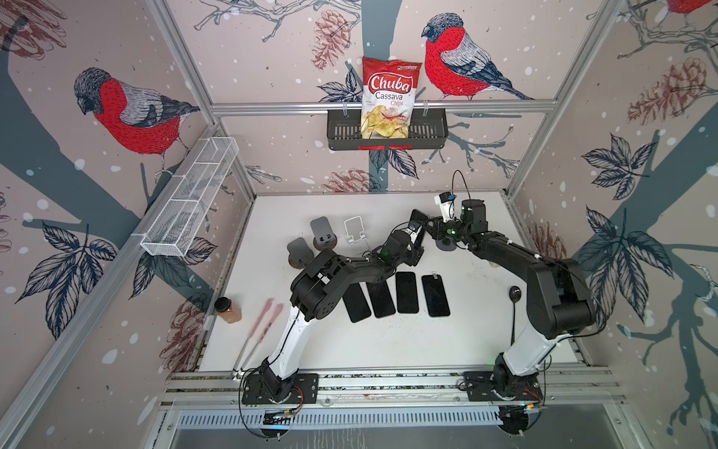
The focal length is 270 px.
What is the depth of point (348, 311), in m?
0.883
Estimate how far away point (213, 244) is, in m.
0.997
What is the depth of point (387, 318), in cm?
87.2
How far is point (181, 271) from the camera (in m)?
0.824
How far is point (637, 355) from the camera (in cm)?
68.8
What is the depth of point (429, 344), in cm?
84.4
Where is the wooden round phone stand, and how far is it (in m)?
(324, 238), 1.011 m
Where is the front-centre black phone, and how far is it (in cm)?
(433, 288), 94.3 cm
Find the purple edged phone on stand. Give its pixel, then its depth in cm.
(382, 304), 89.6 cm
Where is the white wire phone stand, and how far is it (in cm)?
(354, 227), 99.7 cm
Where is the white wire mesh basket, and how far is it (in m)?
(170, 230), 0.716 m
